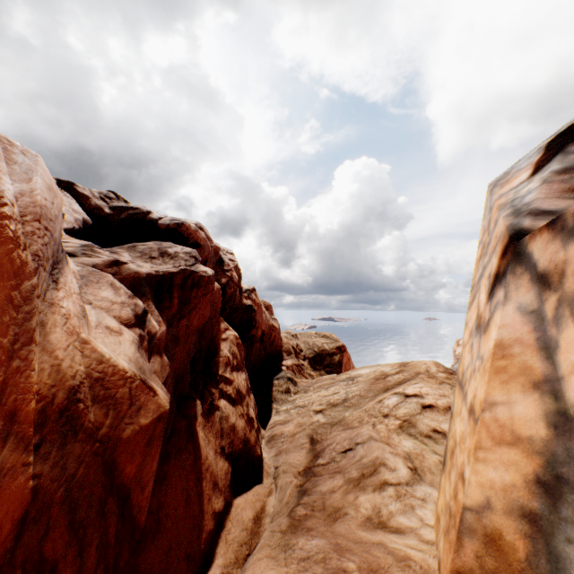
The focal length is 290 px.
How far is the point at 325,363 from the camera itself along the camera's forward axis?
87.1 ft

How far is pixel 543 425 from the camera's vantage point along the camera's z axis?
122 inches

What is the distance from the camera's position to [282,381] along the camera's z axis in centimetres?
1952

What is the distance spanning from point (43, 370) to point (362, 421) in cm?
1152

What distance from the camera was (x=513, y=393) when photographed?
11.7 feet

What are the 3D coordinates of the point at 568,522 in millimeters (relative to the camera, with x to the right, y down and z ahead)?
(2531, 2120, 2584)

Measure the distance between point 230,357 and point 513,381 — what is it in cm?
1125

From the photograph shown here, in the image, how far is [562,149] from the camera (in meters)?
6.27

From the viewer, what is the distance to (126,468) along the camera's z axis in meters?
2.21

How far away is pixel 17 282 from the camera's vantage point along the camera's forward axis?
1.61m

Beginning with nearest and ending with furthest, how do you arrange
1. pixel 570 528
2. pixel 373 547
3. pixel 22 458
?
pixel 22 458
pixel 570 528
pixel 373 547

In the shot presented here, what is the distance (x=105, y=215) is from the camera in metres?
12.3

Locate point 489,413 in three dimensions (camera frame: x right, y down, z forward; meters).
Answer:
(2.65, 1.66, 3.76)

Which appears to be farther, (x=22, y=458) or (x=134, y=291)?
(x=134, y=291)

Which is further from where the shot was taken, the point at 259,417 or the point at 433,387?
the point at 259,417

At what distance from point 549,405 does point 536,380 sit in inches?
12.5

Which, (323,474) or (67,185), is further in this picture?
(67,185)

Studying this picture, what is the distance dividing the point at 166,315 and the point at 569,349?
8870mm

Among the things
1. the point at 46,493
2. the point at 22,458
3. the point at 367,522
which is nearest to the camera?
the point at 22,458

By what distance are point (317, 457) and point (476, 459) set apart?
7435 millimetres

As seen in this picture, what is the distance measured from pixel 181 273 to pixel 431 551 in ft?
30.9

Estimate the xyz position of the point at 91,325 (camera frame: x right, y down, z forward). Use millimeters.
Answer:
(-2015, 394, 2965)

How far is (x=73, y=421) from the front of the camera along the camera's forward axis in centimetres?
192
